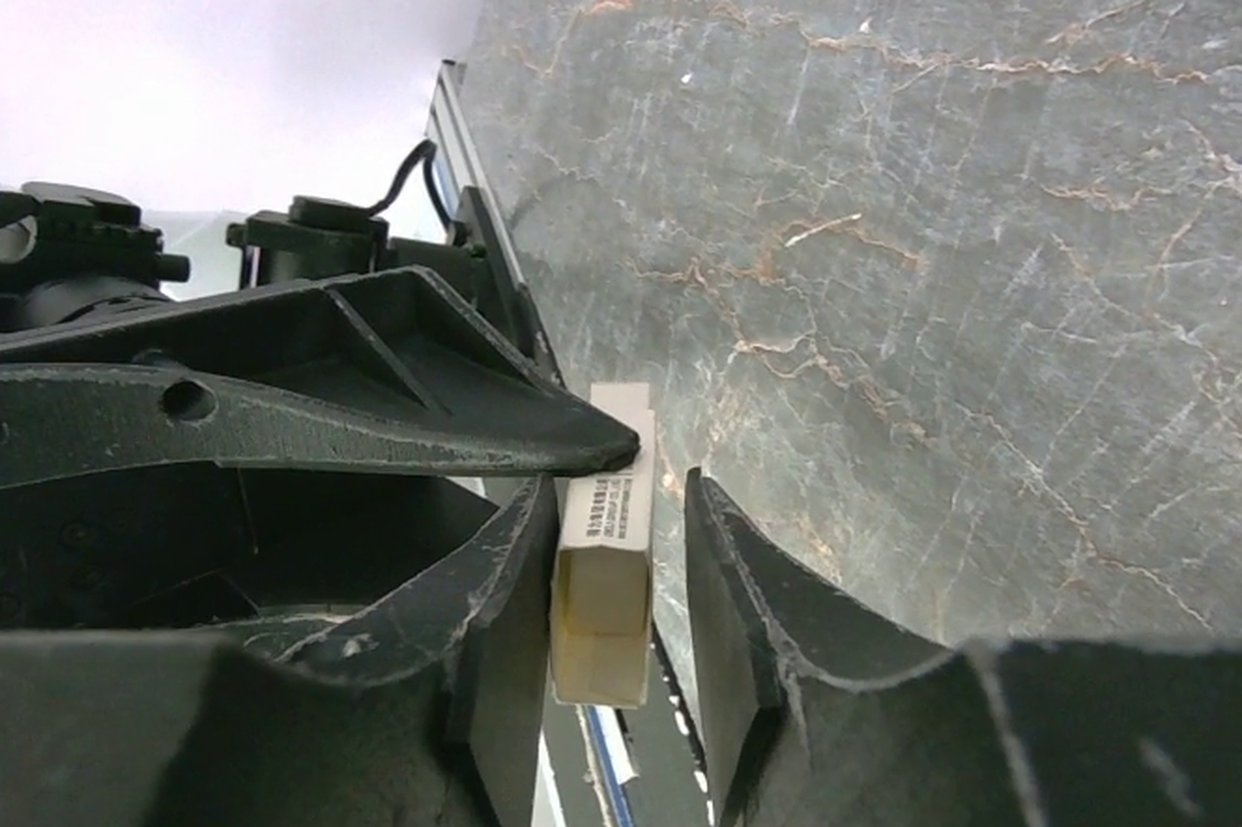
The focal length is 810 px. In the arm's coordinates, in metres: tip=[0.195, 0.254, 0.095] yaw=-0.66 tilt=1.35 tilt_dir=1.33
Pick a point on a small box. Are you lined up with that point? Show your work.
Small box: pixel (601, 603)
Spot straight below the gripper: (619, 492)
Gap right in the image ≈ 0.015 m (measured parallel to the ground, though from here the point appears left of the landing spot)
Gap up in the image ≈ -0.020 m
Image right, in the arm's axes = (cos(yaw), sin(yaw)) = (cos(-0.66), sin(-0.66)) = (0.790, -0.613)
Image up, in the arm's axes = (-sin(yaw), cos(yaw)) = (0.613, 0.790)
Move = gap right × image right + gap up × image up = 0.015 × (0.790, -0.613) + (-0.020) × (0.613, 0.790) = (0.000, -0.025) m
Target = tip + move = (0.195, 0.254) + (0.000, -0.025) = (0.195, 0.229) m
Length of the move = √(0.000² + (-0.025)²) = 0.025 m
Lined up (within 0.02 m)? 0.025 ≥ 0.02, so no
